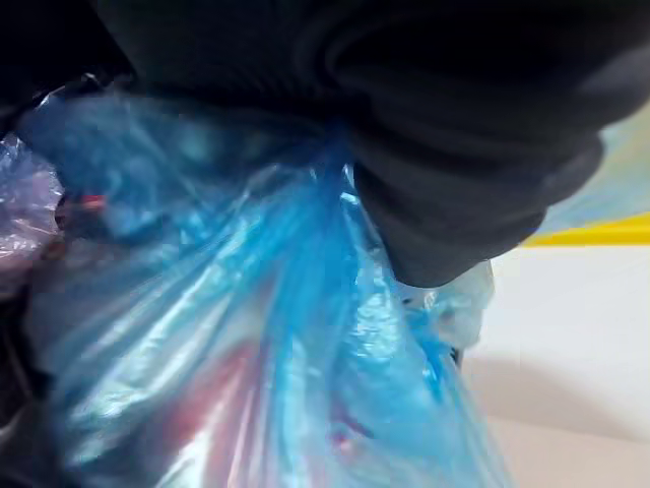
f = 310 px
**Question:** Tell me how far into the scene pixel [146, 28] sits, measured from the camera. [centimetres]
**Answer:** 7.6 centimetres

**Question:** Tell me how far into the scene pixel [462, 185] sits, measured from the camera. [centimetres]
**Answer:** 6.8 centimetres

**Question:** Tell me how far into the scene pixel [177, 428] sits, measured from the camera. [centimetres]
**Answer:** 9.4 centimetres

**Question:** Tell me how far into the scene pixel [599, 93] sits, measured from the camera. [centimetres]
**Answer:** 4.6 centimetres

**Question:** Tell me how far into the scene pixel [560, 172] sits, measured from the camera. [centimetres]
**Answer:** 6.1 centimetres

**Question:** Tell me how far into the scene pixel [155, 25] sits, measured from the camera. [centimetres]
**Answer:** 7.5 centimetres

**Question:** Pixel [590, 36] is how far from the camera (centimetres)?
**Answer:** 4.0 centimetres

**Question:** Calculate the distance from pixel [590, 36] to pixel [462, 185]. [centimetres]
**Answer:** 3.2 centimetres

